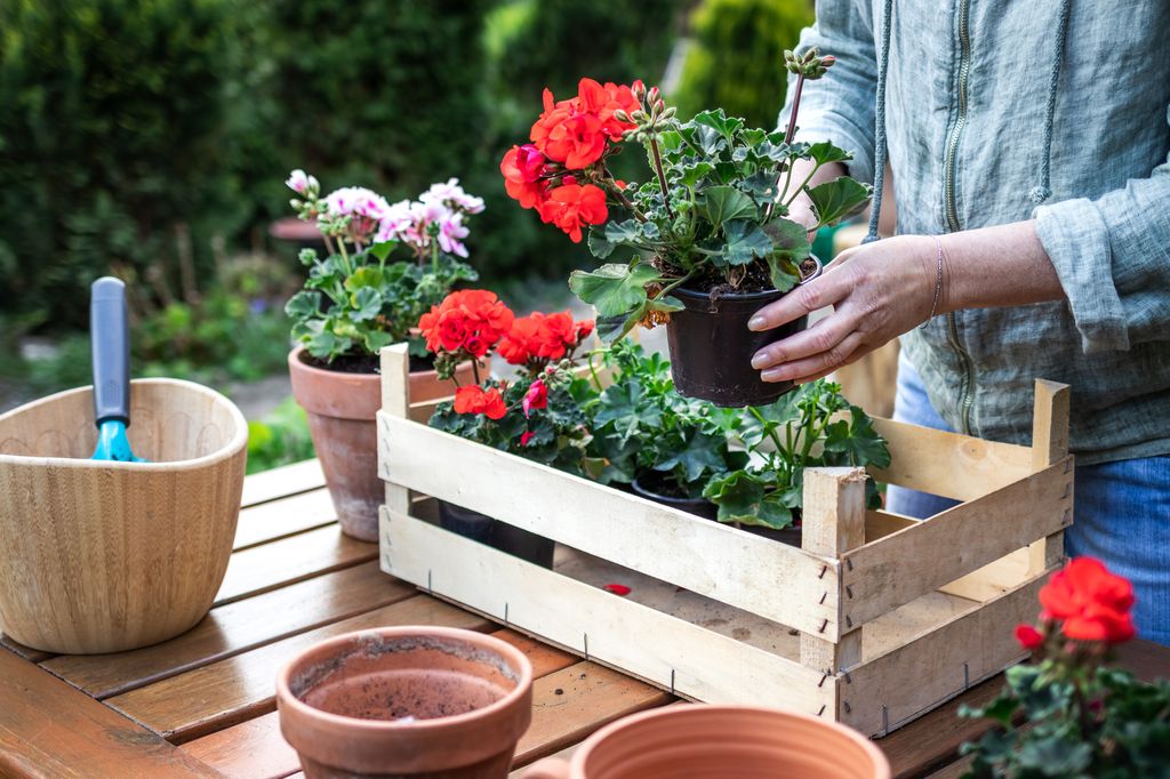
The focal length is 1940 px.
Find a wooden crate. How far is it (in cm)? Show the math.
Location: (743, 585)
Edges: (383, 538), (1038, 585)
Span in the image = √((1038 - 383)² + (585 - 538)²) = 657 px
Physical span ≈ 47.3 cm
Distance = focal length × physical span / span in the image = 1940 × 47.3 / 657 = 139.7 cm
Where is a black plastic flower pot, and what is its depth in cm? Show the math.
Location: (724, 346)
Edges: (689, 396), (818, 260)
Span in the image = √((818 - 689)² + (396 - 260)²) = 187 px
Physical span ≈ 13.0 cm
Distance = focal length × physical span / span in the image = 1940 × 13.0 / 187 = 134.9 cm
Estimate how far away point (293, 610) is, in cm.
153.5
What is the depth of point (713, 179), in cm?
131.2
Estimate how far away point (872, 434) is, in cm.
150.4
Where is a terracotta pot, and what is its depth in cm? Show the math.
Location: (718, 746)
Edges: (525, 775), (875, 746)
Span in the image = √((875 - 525)² + (775 - 746)²) = 351 px
Physical span ≈ 19.2 cm
Distance = focal length × physical span / span in the image = 1940 × 19.2 / 351 = 106.1 cm
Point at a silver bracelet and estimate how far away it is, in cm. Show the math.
Location: (936, 280)
Edges: (924, 327), (937, 237)
Span in the image = √((937 - 924)² + (327 - 237)²) = 91 px
Physical span ≈ 6.3 cm
Distance = focal length × physical span / span in the image = 1940 × 6.3 / 91 = 134.3 cm
